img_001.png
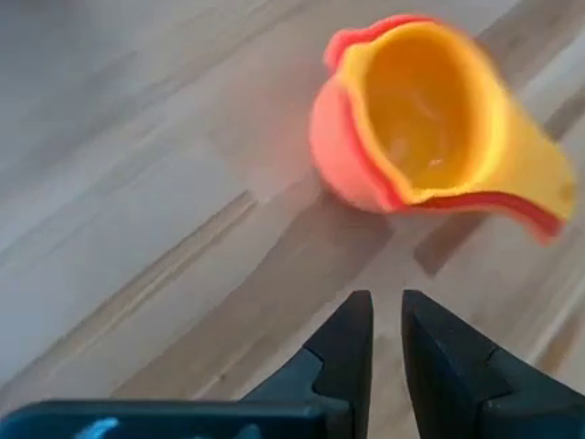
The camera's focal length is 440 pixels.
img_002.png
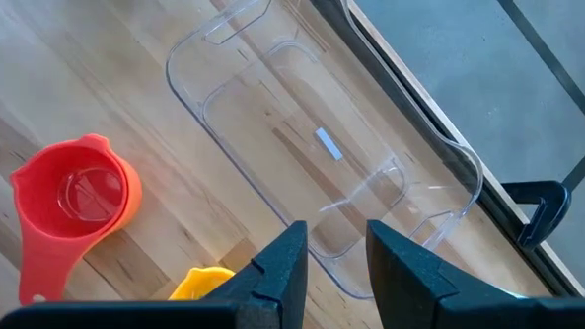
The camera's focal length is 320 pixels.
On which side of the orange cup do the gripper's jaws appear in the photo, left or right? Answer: right
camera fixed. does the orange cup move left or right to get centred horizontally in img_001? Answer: left
